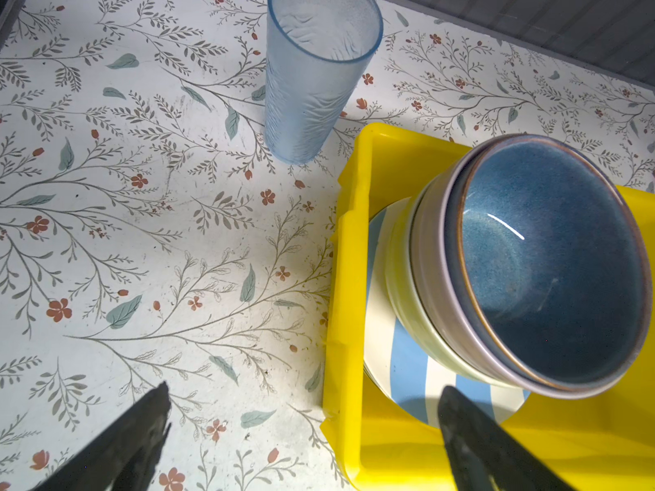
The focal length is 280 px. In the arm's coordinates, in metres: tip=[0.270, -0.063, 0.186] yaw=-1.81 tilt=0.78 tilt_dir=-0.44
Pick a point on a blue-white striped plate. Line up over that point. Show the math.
Blue-white striped plate: at (405, 372)
Where the gripper would land: (261, 361)
Gap right in the picture ≈ 0.118 m
Gap up in the picture ≈ -0.007 m
Picture right, in the arm's axes = (cos(yaw), sin(yaw)) = (cos(-1.81), sin(-1.81)) = (-0.237, -0.972)
Picture up, in the arm's axes = (-sin(yaw), cos(yaw)) = (0.972, -0.237)
Move = gap right × picture right + gap up × picture up = 0.118 × (-0.237, -0.972) + (-0.007) × (0.972, -0.237) = (-0.035, -0.113) m
Target = tip + move = (0.270, -0.063) + (-0.035, -0.113) = (0.235, -0.176) m
Length of the move = √((-0.035)² + (-0.113)²) = 0.118 m
Lined up before moving (within 0.02 m)? 0.118 ≥ 0.02, so no
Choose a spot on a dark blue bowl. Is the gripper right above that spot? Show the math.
Dark blue bowl: at (547, 254)
Where the gripper would land: (261, 361)
Gap right in the picture ≈ 0.208 m
Gap up in the picture ≈ 0.075 m
Picture right, in the arm's axes = (cos(yaw), sin(yaw)) = (cos(-1.81), sin(-1.81)) = (-0.237, -0.972)
Picture up, in the arm's axes = (-sin(yaw), cos(yaw)) = (0.972, -0.237)
Move = gap right × picture right + gap up × picture up = 0.208 × (-0.237, -0.972) + 0.075 × (0.972, -0.237) = (0.024, -0.220) m
Target = tip + move = (0.270, -0.063) + (0.024, -0.220) = (0.294, -0.283) m
Length of the move = √(0.024² + (-0.220)²) = 0.221 m
Lined up (within 0.02 m)? 0.221 ≥ 0.02, so no
